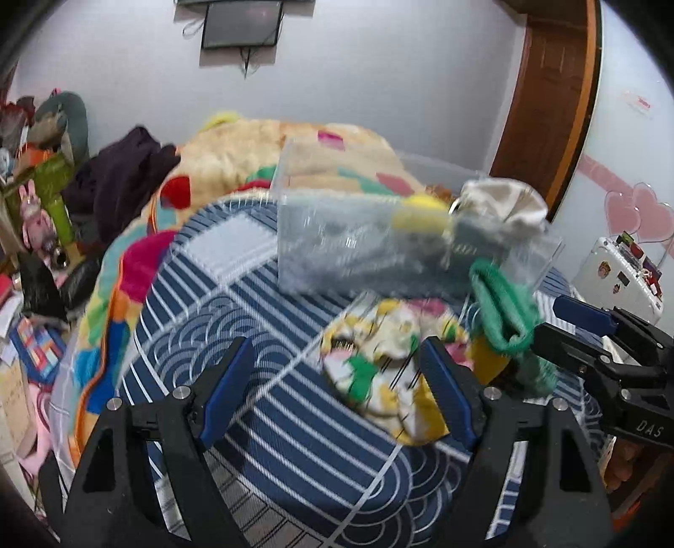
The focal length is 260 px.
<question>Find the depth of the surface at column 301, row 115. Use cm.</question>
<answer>131.0 cm</answer>
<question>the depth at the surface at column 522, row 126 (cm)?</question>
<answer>146.6 cm</answer>
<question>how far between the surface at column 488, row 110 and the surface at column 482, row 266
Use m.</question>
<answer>2.310 m</answer>
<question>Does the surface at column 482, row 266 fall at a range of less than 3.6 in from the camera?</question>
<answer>No</answer>
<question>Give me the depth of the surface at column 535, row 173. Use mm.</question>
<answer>1475 mm</answer>
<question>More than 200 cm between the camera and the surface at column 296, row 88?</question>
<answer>No</answer>
